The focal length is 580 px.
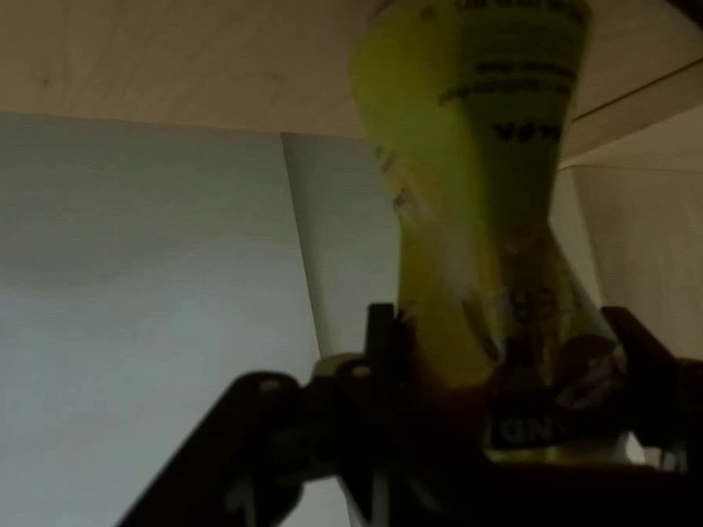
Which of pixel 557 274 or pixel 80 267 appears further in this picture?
pixel 80 267

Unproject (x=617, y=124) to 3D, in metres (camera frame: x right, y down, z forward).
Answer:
(0.118, -0.062, 0.249)

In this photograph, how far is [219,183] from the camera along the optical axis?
1.765 ft

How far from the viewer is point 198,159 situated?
526 mm

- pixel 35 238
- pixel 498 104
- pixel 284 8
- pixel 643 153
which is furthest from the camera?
pixel 35 238

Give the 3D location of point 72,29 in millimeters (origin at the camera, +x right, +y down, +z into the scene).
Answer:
(-62, -53, 137)

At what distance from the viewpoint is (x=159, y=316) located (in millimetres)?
515

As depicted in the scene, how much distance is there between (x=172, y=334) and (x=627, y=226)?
15.20 inches

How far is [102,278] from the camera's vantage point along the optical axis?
19.09 inches

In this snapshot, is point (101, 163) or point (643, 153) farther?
point (101, 163)

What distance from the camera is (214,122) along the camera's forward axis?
0.652 feet

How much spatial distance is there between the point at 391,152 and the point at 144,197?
1.343 ft

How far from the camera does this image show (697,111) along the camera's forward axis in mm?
232

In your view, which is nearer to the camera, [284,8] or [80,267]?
[284,8]

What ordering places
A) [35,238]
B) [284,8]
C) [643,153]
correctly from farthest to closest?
[35,238] > [643,153] > [284,8]

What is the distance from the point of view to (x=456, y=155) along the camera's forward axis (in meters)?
0.122

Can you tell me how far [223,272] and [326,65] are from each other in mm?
393

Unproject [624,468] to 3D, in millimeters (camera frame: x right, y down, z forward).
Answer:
(46, 35, 94)

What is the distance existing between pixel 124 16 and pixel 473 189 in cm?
8.8

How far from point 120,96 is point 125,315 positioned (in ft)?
1.185

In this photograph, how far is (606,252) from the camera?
282mm

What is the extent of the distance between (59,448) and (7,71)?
405mm

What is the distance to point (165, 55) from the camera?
154mm
